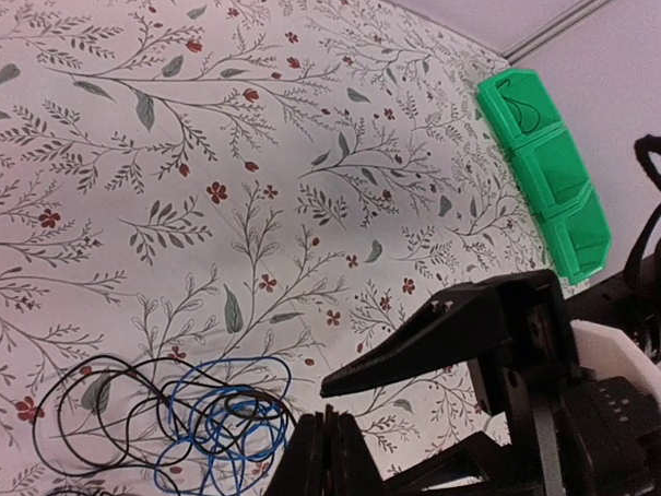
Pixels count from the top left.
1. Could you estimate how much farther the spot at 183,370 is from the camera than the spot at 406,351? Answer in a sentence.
My estimate is 91 millimetres.
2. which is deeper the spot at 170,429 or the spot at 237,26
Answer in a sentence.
The spot at 237,26 is farther.
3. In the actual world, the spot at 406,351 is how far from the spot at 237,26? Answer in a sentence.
The distance is about 349 millimetres.
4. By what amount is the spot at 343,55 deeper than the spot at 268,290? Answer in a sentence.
It's 123 millimetres deeper.
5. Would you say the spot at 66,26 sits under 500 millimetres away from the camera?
Yes
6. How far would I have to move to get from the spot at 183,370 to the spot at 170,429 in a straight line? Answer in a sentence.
It's about 42 millimetres.
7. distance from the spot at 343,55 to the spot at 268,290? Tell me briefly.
Roughly 294 millimetres in a straight line.
